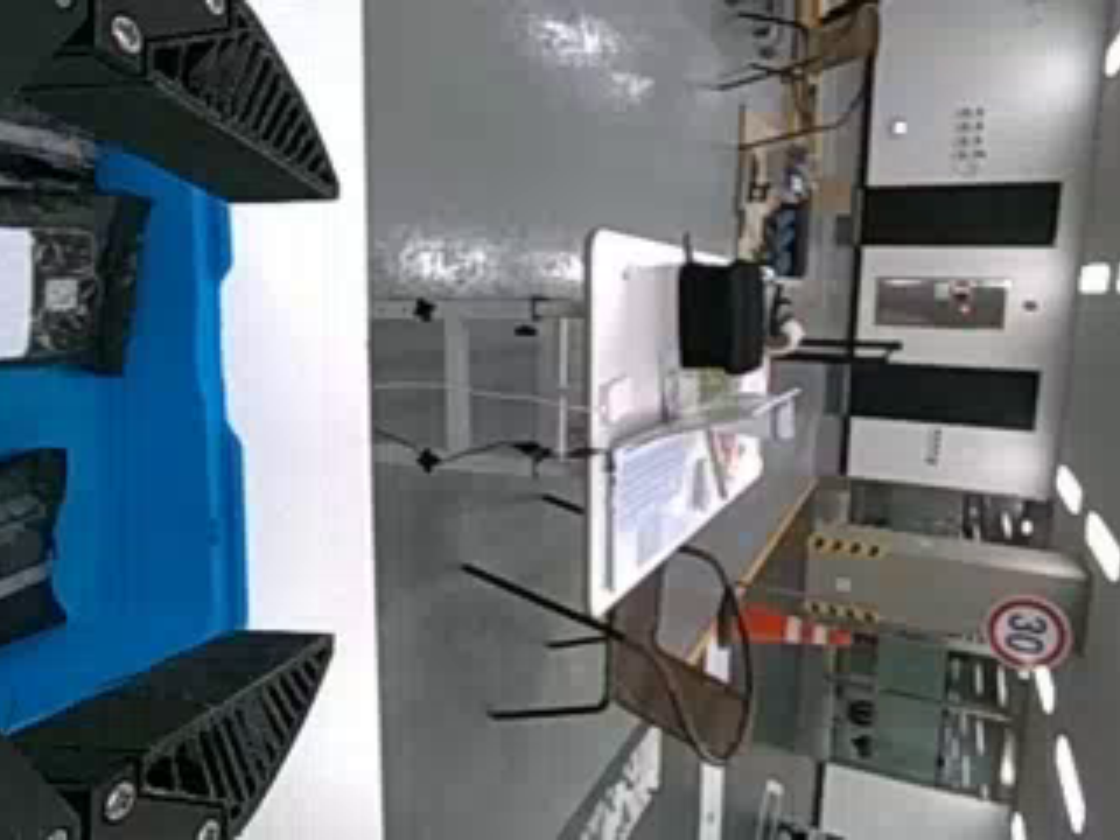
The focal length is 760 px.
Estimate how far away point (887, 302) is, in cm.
890.3
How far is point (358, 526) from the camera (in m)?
0.587
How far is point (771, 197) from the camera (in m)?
5.072
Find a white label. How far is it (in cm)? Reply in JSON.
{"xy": [1, 243], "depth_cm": 30.8}
